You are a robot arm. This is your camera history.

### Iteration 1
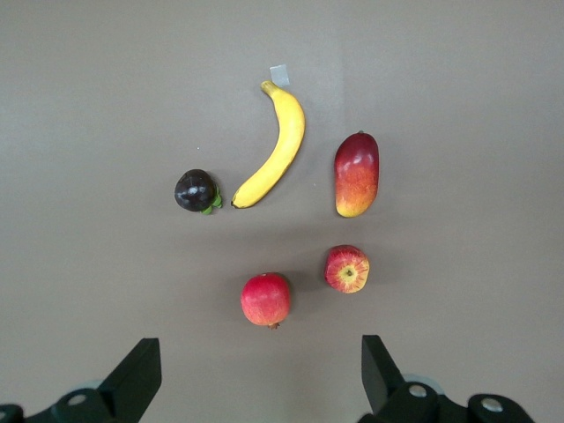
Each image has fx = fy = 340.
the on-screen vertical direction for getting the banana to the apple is down
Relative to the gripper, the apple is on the right.

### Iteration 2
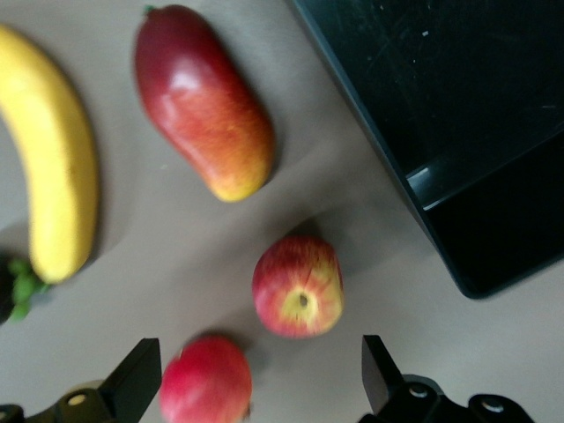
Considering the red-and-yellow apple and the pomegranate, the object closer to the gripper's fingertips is the red-and-yellow apple.
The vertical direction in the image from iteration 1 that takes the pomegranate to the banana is up.
